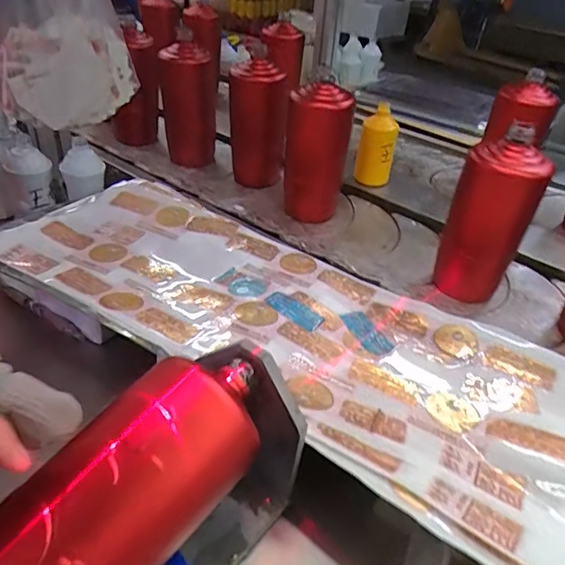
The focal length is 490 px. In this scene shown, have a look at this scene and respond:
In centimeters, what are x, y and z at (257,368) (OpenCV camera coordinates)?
(-1.7, 5.6, 32.2)

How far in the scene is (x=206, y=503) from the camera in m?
0.272

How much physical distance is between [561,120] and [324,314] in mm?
832

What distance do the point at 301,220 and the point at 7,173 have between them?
38.2 cm

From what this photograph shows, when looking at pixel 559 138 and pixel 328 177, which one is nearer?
pixel 328 177

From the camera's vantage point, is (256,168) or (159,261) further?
(256,168)

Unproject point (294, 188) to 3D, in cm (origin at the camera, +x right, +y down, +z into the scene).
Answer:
(1.6, -12.7, 66.4)

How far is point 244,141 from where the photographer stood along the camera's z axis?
74.7 cm

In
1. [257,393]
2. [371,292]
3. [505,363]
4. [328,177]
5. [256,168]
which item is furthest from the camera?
[256,168]

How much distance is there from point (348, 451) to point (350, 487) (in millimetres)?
63

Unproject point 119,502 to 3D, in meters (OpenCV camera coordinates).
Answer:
(-0.081, 0.109, 0.243)

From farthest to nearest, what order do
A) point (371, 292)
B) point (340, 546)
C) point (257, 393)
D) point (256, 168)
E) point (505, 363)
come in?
point (256, 168) → point (371, 292) → point (505, 363) → point (340, 546) → point (257, 393)

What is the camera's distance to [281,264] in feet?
1.757

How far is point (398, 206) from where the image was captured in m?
0.722

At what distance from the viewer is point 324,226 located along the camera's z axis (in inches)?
27.16

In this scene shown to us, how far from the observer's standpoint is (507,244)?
526 mm

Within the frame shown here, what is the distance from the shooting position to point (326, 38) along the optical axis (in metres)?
1.105

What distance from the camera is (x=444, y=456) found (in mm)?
353

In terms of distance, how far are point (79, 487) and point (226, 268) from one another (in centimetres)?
31.0

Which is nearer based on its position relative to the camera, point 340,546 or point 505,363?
point 340,546

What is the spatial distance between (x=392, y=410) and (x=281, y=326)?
0.123 m

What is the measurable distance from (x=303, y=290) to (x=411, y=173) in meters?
0.457

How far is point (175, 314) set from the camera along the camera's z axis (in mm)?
455
